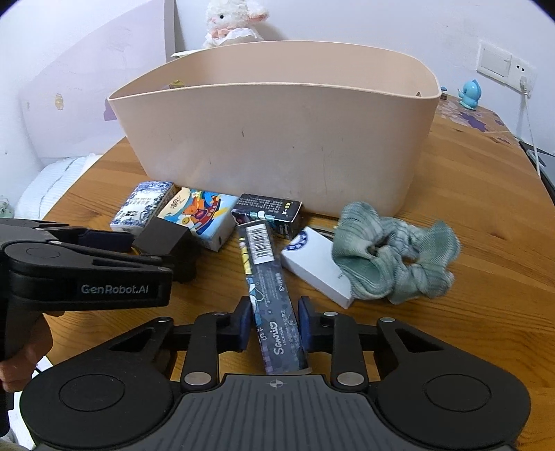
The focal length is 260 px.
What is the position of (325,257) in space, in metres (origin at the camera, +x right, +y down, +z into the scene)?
(0.033, 0.009, 0.177)

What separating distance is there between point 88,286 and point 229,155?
136 mm

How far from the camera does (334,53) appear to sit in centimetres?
24.8

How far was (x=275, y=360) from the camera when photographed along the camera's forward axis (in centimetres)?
11.4

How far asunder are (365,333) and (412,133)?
0.117m

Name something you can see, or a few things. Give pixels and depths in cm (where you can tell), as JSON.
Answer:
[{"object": "plush toy", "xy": [232, 20]}, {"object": "long dark Sanrio box", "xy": [273, 298], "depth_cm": 13.6}, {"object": "white box", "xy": [317, 265], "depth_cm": 17.3}, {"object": "wall socket", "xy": [502, 66]}, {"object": "green scrunchie", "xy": [392, 251], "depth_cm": 15.0}, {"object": "blue figurine", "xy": [469, 93], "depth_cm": 36.5}]

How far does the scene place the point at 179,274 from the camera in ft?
0.606

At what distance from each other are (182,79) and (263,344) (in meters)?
0.339

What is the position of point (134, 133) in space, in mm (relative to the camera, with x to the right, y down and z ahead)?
(-136, -105, 204)

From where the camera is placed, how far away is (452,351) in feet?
0.199

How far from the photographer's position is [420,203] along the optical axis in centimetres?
22.2

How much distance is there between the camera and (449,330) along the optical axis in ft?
0.481

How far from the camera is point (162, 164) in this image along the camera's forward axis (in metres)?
0.228

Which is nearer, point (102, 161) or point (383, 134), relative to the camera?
point (383, 134)

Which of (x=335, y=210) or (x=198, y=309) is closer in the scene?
(x=198, y=309)

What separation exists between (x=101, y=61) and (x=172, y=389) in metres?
1.025

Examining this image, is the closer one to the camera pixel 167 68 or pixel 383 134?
pixel 383 134

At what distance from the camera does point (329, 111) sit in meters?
0.129
